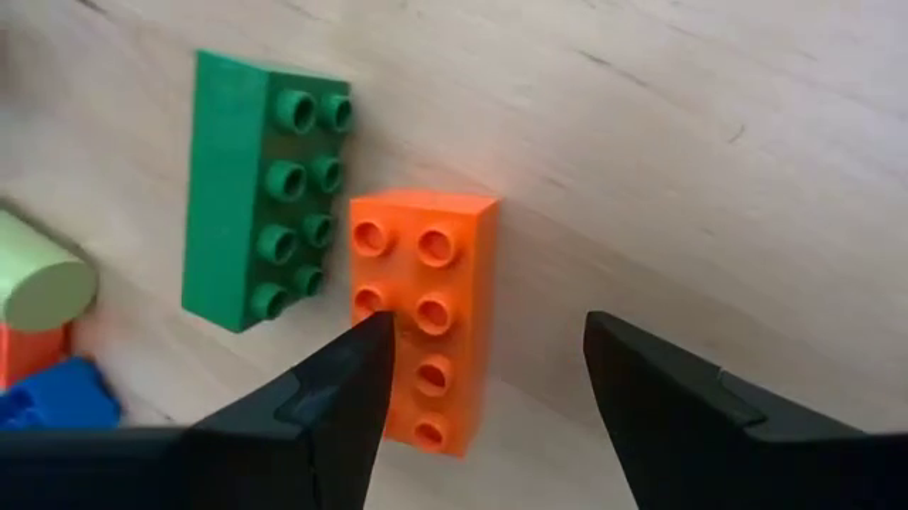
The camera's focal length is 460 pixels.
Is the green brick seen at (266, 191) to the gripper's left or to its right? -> left
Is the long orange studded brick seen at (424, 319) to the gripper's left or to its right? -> left
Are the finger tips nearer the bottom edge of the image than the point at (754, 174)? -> yes
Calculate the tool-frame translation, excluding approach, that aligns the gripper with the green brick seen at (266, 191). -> left 5.3 cm, up 3.2 cm
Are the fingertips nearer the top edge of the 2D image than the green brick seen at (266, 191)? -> no
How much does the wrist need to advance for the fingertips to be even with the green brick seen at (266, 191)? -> 0.7 cm
